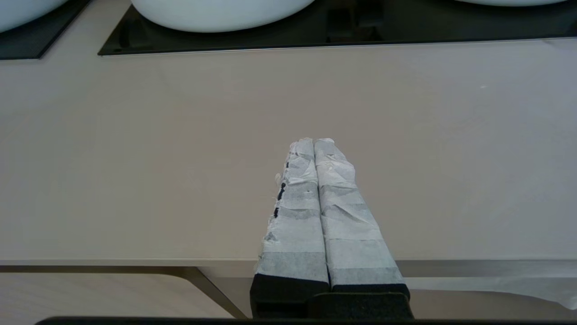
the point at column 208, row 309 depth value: 29cm
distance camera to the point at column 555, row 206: 24cm
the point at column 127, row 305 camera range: 29cm
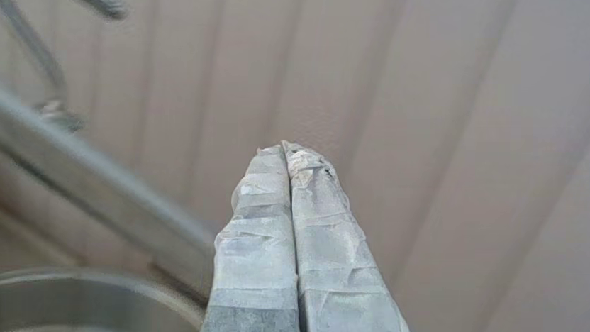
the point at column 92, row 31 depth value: 47cm
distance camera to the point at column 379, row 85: 35cm
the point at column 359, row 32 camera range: 35cm
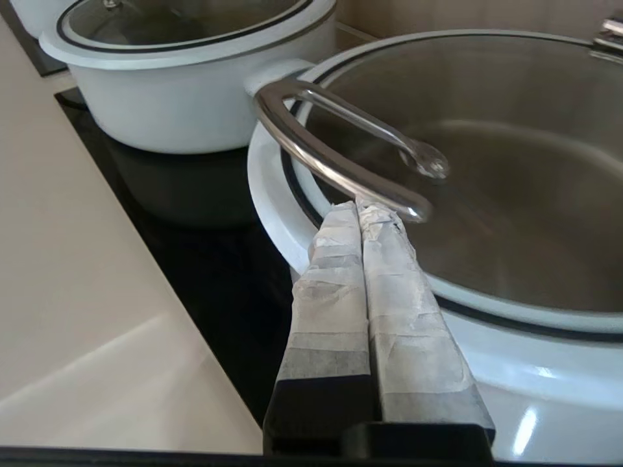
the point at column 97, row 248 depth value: 38cm
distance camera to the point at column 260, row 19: 55cm
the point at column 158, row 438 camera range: 25cm
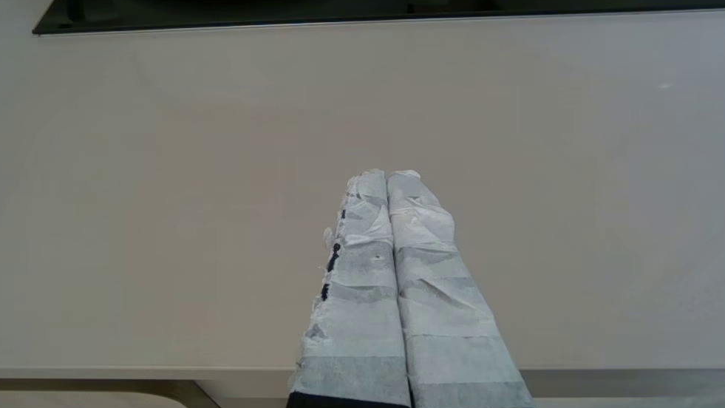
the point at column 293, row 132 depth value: 32cm
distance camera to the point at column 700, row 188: 28cm
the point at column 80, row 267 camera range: 27cm
